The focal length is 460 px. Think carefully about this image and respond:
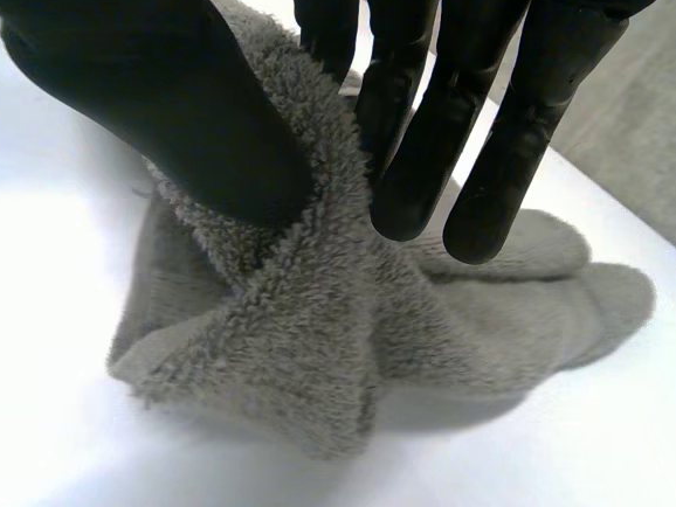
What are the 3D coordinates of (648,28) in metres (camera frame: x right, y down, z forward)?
(0.373, -0.271, 0.550)

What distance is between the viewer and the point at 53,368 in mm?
187

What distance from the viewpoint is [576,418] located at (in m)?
0.252

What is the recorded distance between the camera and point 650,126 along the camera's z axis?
0.564 m

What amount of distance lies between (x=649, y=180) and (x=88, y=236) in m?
0.624

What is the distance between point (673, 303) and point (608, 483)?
0.272 m

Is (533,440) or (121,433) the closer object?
(121,433)

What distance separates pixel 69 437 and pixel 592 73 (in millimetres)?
683

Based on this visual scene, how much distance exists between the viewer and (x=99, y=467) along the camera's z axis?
0.167 meters

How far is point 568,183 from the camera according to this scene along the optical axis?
0.568 meters

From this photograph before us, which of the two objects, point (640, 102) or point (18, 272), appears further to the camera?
point (640, 102)

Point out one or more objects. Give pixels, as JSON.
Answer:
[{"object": "fluffy cloth", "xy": [314, 326]}]

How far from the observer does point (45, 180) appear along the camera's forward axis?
25.6 centimetres

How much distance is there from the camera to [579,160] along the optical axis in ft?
2.062

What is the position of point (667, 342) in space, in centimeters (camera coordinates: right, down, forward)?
(25.7, 7.0, 35.8)

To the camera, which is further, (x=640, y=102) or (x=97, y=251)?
(x=640, y=102)

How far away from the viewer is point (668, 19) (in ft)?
1.756
